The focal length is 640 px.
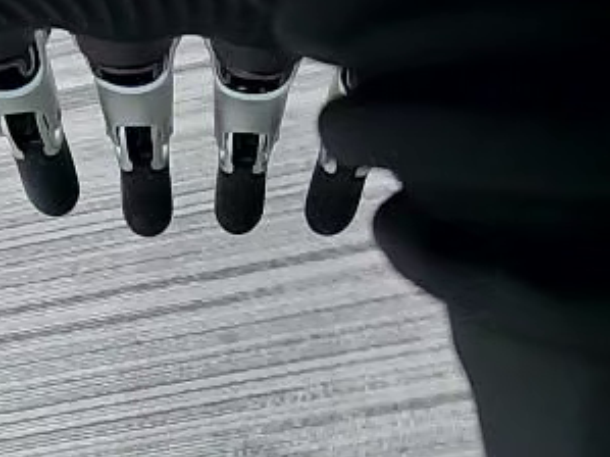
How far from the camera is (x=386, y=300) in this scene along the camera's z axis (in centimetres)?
64.9

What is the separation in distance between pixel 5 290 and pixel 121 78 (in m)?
0.562

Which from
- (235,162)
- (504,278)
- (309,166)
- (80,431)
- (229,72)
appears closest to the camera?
(504,278)

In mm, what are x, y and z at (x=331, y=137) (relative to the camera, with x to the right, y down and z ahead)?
(3, -10, 76)

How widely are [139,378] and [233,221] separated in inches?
16.67

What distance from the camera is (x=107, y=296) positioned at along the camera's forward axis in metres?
0.635

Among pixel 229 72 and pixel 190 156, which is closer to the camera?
pixel 229 72

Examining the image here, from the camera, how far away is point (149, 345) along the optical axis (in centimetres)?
60.8

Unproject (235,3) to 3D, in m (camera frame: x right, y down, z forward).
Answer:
(-0.009, -0.027, 0.086)

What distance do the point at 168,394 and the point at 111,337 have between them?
0.283 feet

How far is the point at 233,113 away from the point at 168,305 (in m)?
0.491

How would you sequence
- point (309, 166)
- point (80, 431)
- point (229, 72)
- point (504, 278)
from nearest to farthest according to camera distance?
point (504, 278) < point (229, 72) < point (80, 431) < point (309, 166)

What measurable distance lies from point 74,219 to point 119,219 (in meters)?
0.051

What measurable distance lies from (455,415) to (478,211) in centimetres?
56.4

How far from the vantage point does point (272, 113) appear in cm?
17.2

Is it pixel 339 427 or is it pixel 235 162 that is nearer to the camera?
pixel 235 162

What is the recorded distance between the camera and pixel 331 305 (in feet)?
2.111

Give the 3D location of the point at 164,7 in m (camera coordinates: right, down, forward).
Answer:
(-0.019, -0.028, 0.088)

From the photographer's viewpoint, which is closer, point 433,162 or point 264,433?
point 433,162

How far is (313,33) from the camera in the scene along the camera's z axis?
69 mm

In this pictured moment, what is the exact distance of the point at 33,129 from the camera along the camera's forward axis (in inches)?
5.77

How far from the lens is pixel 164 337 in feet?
2.011

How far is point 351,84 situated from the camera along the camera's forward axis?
2.88 inches
